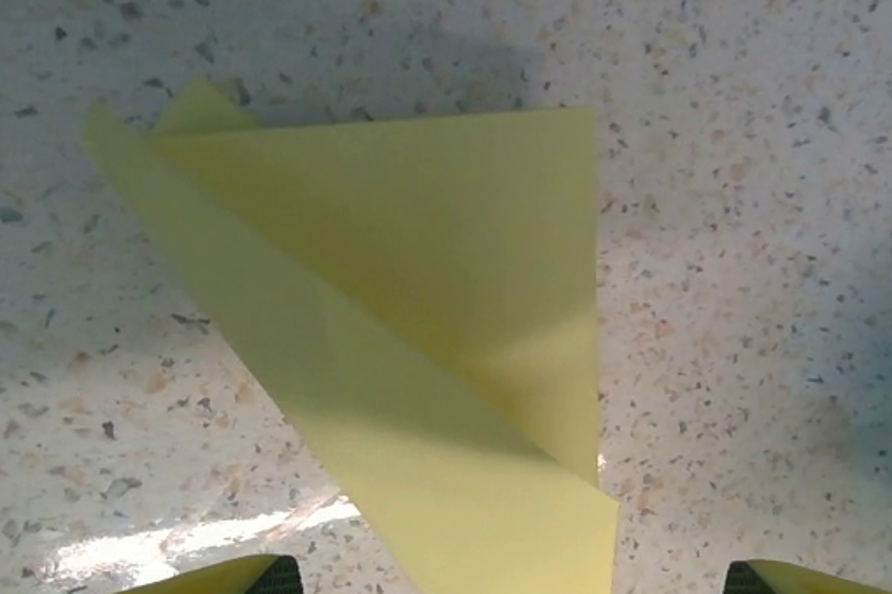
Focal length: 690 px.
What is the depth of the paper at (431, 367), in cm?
14.7
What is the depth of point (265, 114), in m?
0.125
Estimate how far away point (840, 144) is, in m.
0.168
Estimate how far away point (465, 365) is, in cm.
14.9
